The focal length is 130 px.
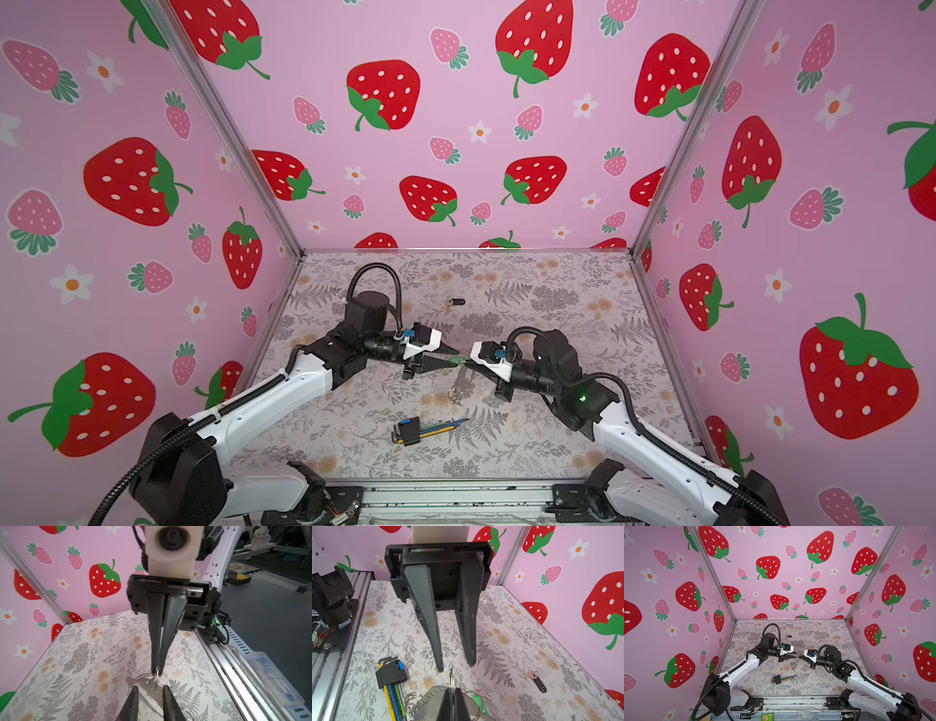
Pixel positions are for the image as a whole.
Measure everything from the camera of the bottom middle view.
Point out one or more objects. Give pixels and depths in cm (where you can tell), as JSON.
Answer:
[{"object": "keyring", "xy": [412, 706]}, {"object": "green-tagged key", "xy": [479, 703], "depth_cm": 32.2}, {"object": "black-tagged key", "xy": [539, 685], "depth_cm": 40.9}]

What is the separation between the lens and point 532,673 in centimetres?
43.3

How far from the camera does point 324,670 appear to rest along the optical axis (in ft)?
0.88

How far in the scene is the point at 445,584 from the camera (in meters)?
0.14

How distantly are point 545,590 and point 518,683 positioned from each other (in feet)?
1.49

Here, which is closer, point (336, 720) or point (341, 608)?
point (336, 720)

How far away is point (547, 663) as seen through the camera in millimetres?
483

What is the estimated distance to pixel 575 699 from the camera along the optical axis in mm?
417

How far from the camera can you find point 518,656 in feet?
1.54

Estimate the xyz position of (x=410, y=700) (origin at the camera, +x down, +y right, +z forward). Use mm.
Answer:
(159, -128, 284)

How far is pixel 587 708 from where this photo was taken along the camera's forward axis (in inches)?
16.11

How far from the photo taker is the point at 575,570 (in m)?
0.55

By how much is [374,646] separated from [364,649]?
2.4 cm

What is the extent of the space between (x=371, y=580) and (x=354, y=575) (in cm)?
6.4

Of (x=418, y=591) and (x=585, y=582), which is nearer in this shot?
(x=418, y=591)

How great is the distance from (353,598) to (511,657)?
0.58 meters

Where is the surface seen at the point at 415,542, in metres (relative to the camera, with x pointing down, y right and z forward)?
(-0.073, -0.052, 0.122)
